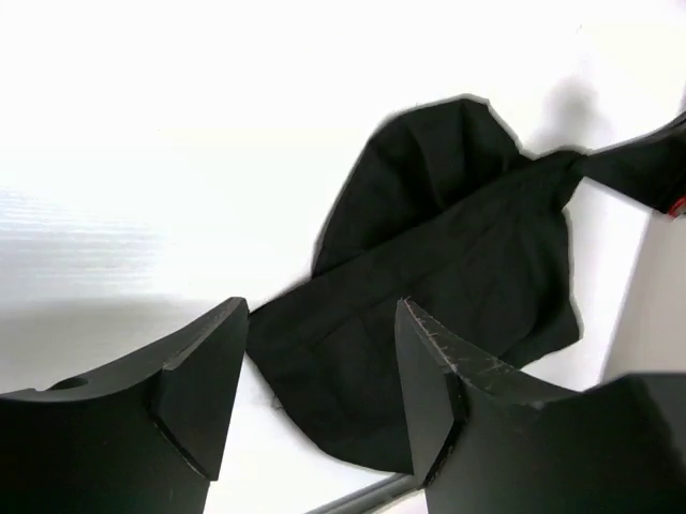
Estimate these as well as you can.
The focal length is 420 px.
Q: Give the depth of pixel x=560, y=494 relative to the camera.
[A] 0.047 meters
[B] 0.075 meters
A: [A]
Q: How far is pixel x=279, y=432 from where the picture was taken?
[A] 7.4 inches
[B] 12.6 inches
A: [B]
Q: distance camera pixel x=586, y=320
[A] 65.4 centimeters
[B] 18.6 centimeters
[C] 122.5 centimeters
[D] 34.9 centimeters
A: [A]
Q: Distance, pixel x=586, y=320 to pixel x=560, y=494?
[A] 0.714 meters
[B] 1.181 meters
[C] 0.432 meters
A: [A]
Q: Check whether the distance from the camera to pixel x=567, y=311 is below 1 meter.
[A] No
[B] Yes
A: [B]
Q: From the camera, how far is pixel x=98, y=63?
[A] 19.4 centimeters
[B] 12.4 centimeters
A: [A]
